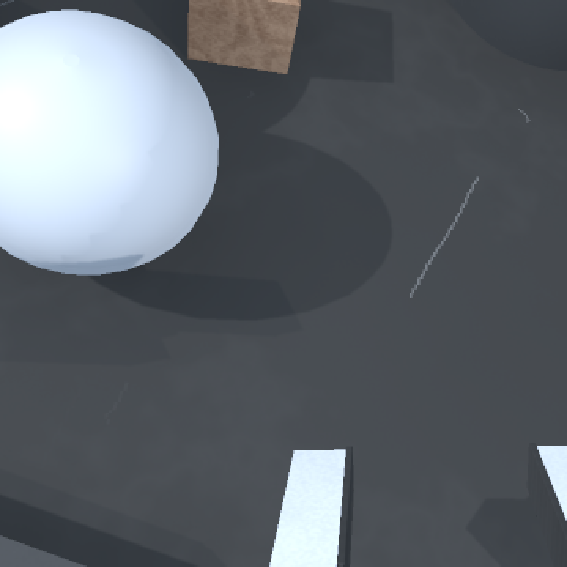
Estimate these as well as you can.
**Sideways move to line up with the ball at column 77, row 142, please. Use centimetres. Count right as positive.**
-6.7

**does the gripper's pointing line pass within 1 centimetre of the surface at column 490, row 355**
no

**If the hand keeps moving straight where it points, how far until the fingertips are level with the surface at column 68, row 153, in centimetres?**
2.1

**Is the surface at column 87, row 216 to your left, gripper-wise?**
yes

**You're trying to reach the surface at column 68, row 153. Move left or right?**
left

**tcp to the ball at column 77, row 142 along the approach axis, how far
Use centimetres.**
2.2

